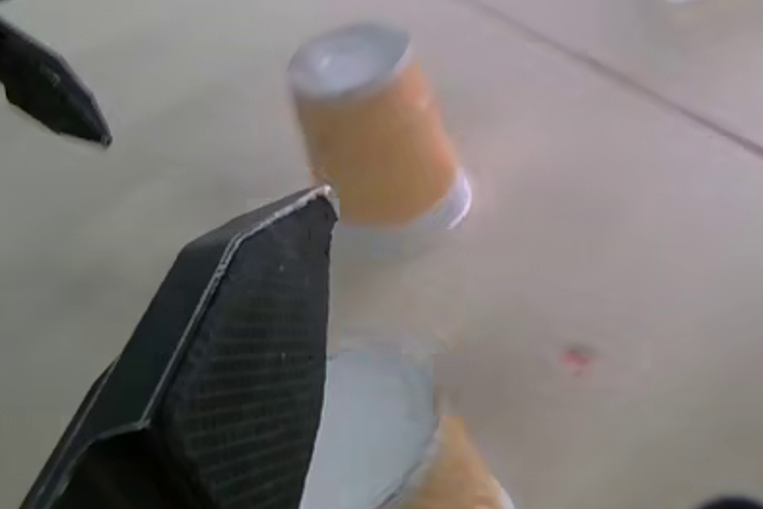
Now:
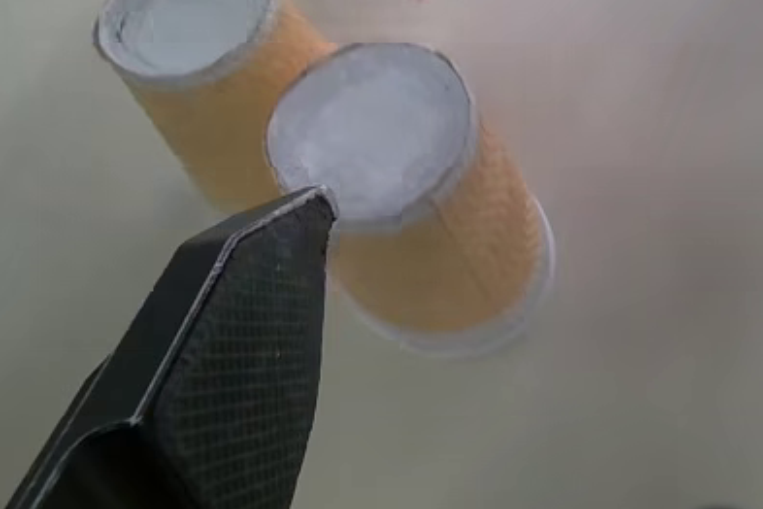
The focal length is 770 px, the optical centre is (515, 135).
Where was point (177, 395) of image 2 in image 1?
on the gripper
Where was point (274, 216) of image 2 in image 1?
on the gripper
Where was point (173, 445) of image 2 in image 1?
on the gripper
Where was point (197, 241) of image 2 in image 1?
on the gripper
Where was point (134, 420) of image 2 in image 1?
on the gripper
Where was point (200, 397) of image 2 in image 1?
on the gripper
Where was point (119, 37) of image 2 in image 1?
hidden
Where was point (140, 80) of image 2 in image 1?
out of view
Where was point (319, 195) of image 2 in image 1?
on the gripper
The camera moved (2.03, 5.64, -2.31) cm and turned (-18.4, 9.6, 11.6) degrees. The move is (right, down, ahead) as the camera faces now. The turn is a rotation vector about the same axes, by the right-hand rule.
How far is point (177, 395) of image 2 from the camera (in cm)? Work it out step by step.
Match in image 1: it moves with the camera, so can't triangulate
Depth ≈ 6.3 cm
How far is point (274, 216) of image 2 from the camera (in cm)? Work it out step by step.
Match in image 1: it moves with the camera, so can't triangulate
Depth ≈ 8.9 cm
